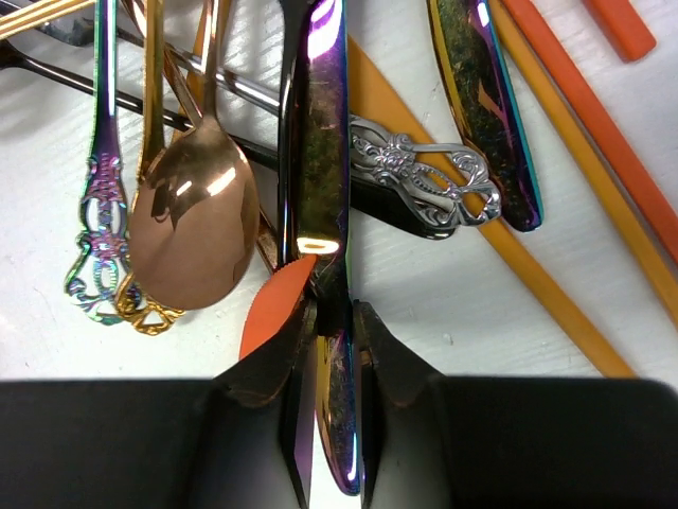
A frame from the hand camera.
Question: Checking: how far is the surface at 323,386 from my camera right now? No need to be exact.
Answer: around 6 in

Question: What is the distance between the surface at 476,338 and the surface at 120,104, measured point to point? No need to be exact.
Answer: around 6 in

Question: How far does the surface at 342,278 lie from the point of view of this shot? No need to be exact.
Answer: around 5 in

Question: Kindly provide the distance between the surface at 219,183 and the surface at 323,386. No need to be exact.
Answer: around 3 in

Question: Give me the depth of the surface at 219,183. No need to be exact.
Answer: around 5 in

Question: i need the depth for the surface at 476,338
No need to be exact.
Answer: around 6 in

